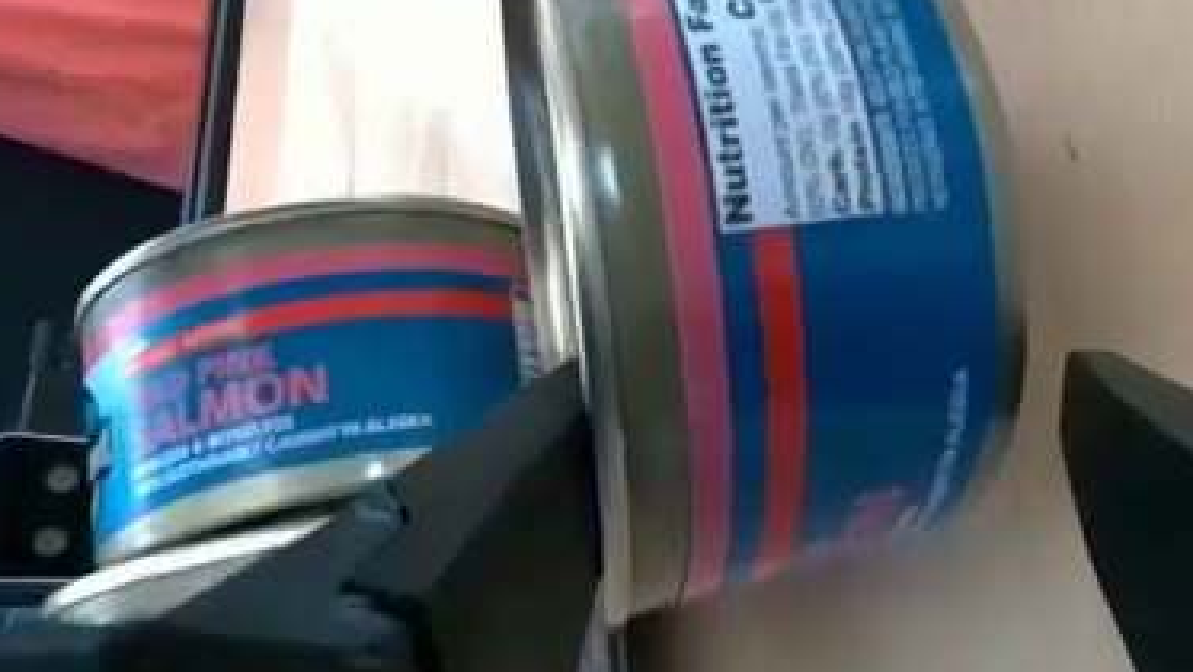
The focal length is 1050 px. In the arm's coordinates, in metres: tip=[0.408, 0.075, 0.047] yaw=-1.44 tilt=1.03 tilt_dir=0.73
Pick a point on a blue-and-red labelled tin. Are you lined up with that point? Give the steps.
Blue-and-red labelled tin: pixel (804, 209)
Going straight down, the gripper lands at: (828, 420)
Error right in the picture ≈ 0.012 m (measured in the arm's xy plane; from this camera angle, the point appears left of the landing spot)
Error up in the picture ≈ 0.015 m
Picture right, in the arm's axes = (cos(yaw), sin(yaw)) = (cos(-1.44), sin(-1.44)) = (0.130, -0.991)
Picture up, in the arm's axes = (-sin(yaw), cos(yaw)) = (0.991, 0.130)
Move = error right · picture right + error up · picture up = 0.012 · (0.130, -0.991) + 0.015 · (0.991, 0.130) = (0.016, -0.010) m
New position = tip + move = (0.408, 0.075) + (0.016, -0.010) = (0.424, 0.065) m
Length of the move = √(0.016² + (-0.010)²) = 0.019 m
Lined up (within 0.02 m)? 0.019 < 0.02, so yes
